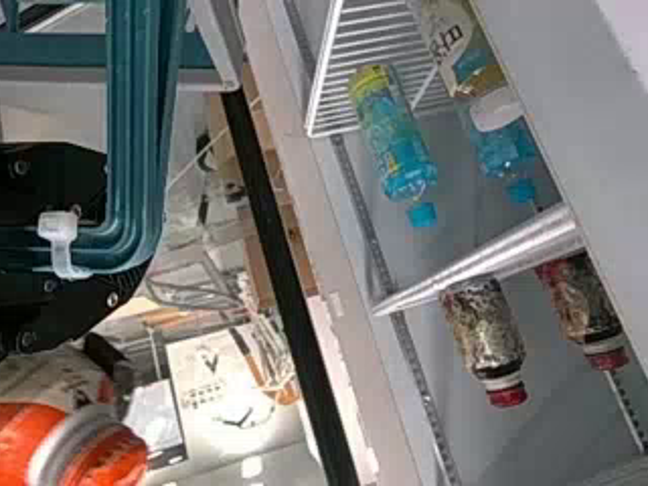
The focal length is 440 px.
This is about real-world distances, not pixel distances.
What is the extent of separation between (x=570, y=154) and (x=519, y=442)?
56.8 cm

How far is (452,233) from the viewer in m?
0.662

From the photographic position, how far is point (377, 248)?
632 mm

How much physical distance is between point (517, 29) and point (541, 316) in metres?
0.584

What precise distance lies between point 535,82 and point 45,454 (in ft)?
0.772

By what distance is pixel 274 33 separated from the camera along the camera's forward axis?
0.714m

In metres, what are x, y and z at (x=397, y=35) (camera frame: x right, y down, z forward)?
(0.083, -0.234, 0.496)

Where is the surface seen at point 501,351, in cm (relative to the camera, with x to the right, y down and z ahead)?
(17.6, 10.8, 44.6)

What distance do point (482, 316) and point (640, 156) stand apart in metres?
0.352

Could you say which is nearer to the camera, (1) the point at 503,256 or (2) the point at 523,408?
(1) the point at 503,256

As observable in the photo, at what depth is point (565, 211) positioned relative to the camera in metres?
0.222

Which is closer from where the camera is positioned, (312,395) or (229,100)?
(312,395)

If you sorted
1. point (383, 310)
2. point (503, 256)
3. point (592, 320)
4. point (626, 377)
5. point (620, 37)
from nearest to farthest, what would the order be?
1. point (620, 37)
2. point (503, 256)
3. point (592, 320)
4. point (383, 310)
5. point (626, 377)

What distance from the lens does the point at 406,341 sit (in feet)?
1.993

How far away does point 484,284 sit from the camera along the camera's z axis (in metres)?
0.463

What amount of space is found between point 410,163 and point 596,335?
268 mm

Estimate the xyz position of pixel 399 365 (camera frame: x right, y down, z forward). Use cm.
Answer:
(10.2, 16.6, 59.9)

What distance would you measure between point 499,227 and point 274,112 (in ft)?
1.274

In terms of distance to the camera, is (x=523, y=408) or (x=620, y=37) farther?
(x=523, y=408)

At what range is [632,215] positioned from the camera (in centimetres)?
13.0

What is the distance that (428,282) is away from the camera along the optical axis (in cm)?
40.1

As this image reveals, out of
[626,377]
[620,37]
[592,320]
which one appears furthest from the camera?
[626,377]

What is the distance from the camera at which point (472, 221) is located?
2.206 ft
